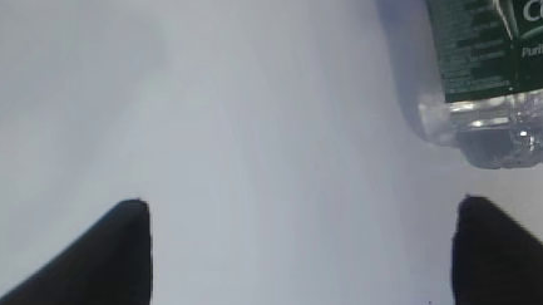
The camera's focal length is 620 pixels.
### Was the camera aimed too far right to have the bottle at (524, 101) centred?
no

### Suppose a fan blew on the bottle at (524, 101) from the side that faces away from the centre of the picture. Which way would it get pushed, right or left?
left

